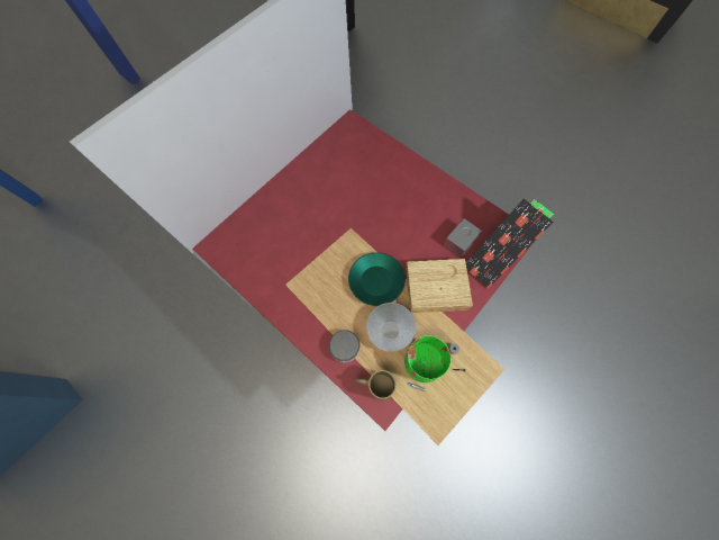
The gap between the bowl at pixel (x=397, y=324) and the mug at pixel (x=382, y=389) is 5.3 cm.
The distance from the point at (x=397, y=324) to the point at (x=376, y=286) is 12.7 cm.
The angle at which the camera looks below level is 68°.
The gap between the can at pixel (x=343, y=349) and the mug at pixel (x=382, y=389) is 5.3 cm.
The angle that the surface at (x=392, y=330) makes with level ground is 3°.
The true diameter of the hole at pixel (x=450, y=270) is 3.9 cm.
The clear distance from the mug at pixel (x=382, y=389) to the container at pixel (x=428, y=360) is 4.5 cm.
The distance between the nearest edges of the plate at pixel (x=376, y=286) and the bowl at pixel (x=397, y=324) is 1.5 cm.
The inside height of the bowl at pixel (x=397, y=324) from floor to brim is 4.4 cm.
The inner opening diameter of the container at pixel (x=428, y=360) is 10.3 cm.
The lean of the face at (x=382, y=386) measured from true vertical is 90°.
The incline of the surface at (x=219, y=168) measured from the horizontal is 90°.
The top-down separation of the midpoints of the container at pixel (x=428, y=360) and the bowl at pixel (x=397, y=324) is 12.6 cm.
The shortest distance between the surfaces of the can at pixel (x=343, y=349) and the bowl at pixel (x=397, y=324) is 3.0 cm.
